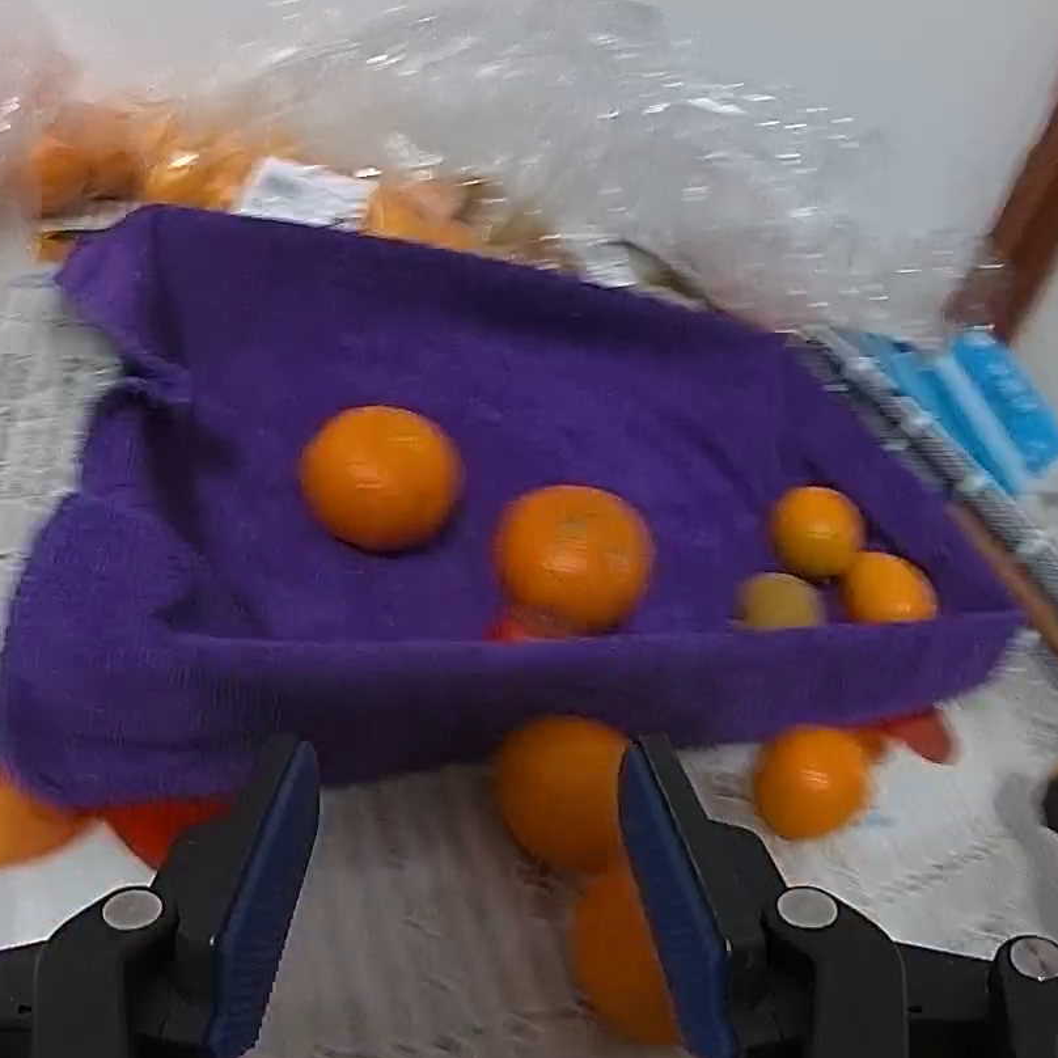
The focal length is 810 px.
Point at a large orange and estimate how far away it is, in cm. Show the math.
Pixel: (558, 766)
Opposite edges: (555, 868), (561, 716)
Apparent span = √((561 − 555)² + (868 − 716)²) = 152 px
Real span ≈ 3.2 cm
Distance from the camera = focal length × real span / apparent span = 810 × 3.2 / 152 = 17.1 cm
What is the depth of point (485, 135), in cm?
40.3
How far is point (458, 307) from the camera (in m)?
0.325
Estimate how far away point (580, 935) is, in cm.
14.4
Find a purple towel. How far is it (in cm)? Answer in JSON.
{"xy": [187, 613], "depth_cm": 13.7}
